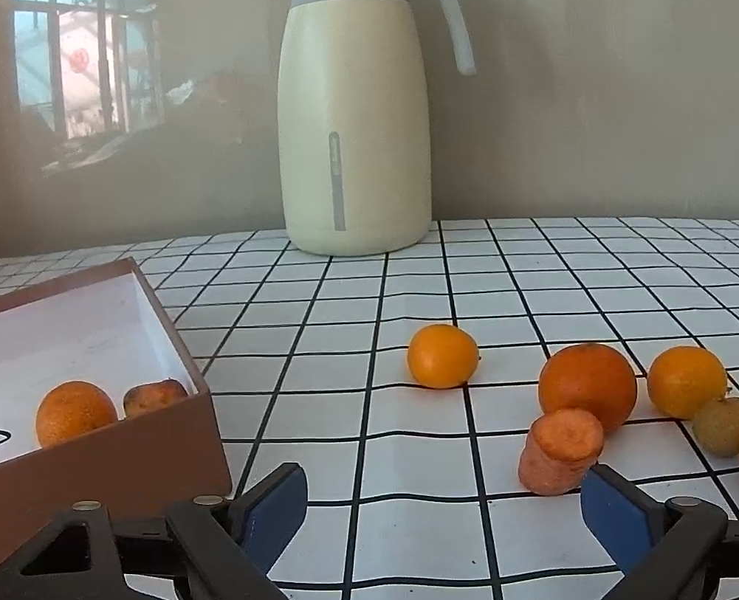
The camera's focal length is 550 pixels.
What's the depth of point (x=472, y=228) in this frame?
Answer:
Its depth is about 51.9 cm.
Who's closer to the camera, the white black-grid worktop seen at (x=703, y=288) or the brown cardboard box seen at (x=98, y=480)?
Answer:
The nearer one is the brown cardboard box.
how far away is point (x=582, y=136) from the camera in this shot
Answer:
53.5 cm, roughly.
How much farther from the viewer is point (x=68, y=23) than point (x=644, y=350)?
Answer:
Point (x=68, y=23) is farther by 25.6 cm.
